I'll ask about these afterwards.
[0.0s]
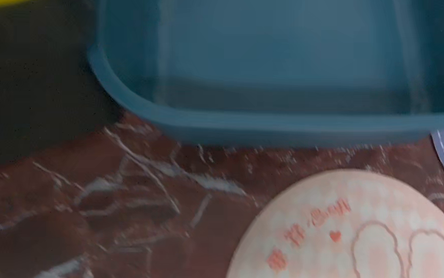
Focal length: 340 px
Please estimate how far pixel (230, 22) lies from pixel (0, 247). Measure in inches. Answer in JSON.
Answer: {"answer_in": 7.8}
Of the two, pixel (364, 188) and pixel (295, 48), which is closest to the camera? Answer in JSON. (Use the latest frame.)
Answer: {"answer": "pixel (364, 188)"}
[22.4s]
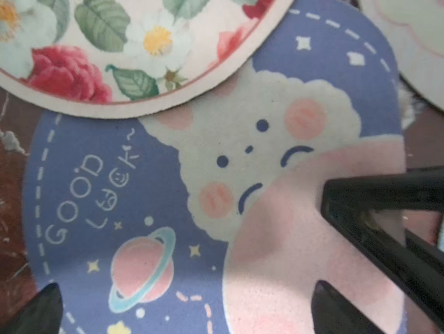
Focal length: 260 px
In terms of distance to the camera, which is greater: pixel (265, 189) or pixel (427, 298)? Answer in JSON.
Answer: {"answer": "pixel (265, 189)"}
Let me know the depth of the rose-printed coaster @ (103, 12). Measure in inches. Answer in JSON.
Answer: {"answer_in": 4.1}
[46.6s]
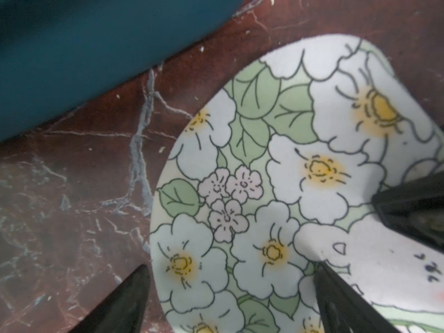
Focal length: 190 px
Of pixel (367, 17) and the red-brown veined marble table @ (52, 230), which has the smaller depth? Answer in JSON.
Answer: {"answer": "pixel (367, 17)"}
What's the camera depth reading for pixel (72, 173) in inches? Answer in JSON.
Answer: {"answer_in": 4.3}
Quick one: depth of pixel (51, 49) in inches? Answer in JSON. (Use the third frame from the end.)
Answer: {"answer_in": 5.7}
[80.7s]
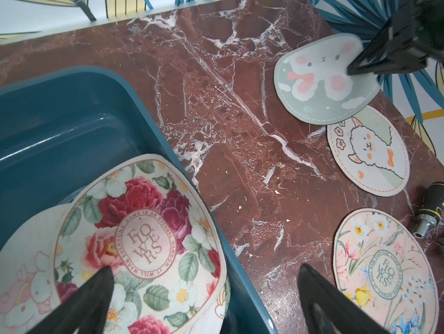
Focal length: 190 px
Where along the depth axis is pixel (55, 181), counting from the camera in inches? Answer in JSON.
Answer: {"answer_in": 8.1}
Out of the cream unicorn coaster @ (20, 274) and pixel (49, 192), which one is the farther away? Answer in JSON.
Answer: {"answer": "pixel (49, 192)"}
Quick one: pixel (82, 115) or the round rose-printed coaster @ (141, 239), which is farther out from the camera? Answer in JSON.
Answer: {"answer": "pixel (82, 115)"}
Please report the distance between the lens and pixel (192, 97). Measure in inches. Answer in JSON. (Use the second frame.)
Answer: {"answer_in": 4.5}
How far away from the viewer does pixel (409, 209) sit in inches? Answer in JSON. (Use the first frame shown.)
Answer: {"answer_in": 8.8}
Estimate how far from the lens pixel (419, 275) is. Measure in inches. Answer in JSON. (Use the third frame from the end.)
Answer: {"answer_in": 3.6}
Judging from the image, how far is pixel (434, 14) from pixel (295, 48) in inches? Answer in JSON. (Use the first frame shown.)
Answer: {"answer_in": 4.7}
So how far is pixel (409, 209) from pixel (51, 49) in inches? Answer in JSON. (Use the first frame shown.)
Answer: {"answer_in": 8.9}
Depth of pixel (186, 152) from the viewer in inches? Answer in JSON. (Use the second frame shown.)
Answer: {"answer_in": 4.7}
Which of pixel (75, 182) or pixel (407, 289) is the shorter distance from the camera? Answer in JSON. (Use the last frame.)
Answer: {"answer": "pixel (75, 182)"}
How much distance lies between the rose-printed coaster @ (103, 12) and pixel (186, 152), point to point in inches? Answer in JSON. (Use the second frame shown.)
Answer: {"answer_in": 2.7}
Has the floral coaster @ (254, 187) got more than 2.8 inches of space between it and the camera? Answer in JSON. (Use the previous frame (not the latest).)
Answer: {"answer": true}
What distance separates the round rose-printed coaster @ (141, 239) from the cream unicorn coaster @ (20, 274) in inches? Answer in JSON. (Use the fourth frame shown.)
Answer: {"answer_in": 4.3}
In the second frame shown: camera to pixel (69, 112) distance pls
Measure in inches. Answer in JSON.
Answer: {"answer_in": 4.2}
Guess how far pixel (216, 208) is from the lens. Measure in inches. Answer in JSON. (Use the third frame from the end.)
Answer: {"answer_in": 4.8}
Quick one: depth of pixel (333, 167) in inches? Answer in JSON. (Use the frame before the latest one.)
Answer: {"answer_in": 3.5}
